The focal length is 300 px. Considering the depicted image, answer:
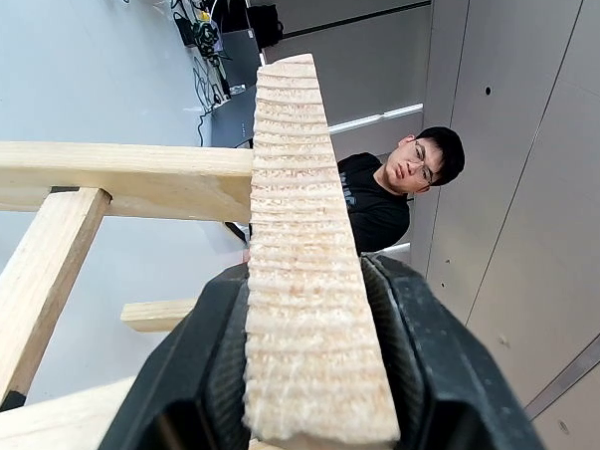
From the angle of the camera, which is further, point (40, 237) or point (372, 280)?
point (40, 237)

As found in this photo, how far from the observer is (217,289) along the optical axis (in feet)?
0.22

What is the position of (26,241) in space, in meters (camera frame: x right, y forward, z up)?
(-0.099, 0.111, -0.006)

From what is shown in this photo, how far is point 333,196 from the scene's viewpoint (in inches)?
3.47

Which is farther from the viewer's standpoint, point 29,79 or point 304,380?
point 29,79

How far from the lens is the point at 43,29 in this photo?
0.35m

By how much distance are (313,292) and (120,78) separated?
58.3 cm

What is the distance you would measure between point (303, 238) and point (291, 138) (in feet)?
0.14

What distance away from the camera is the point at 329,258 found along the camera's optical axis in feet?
0.24

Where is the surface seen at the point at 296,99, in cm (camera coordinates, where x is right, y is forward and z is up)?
(-0.1, 12.0, 4.8)

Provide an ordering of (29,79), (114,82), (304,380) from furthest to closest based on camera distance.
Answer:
1. (114,82)
2. (29,79)
3. (304,380)

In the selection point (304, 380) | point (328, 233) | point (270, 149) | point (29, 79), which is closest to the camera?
point (304, 380)

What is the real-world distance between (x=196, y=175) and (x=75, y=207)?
5.0cm

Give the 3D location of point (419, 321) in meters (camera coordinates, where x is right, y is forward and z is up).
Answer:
(0.024, 0.059, -0.019)

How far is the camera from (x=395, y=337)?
5.8 cm

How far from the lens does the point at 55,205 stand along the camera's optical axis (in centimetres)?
12.1

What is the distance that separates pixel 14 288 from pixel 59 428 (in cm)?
5.3

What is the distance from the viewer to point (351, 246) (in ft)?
0.25

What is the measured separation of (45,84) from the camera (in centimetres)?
32.7

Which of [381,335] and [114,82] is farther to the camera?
[114,82]

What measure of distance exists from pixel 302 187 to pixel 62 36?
45.8cm

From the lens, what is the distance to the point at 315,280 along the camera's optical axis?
7.1 cm

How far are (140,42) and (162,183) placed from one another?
0.67 meters
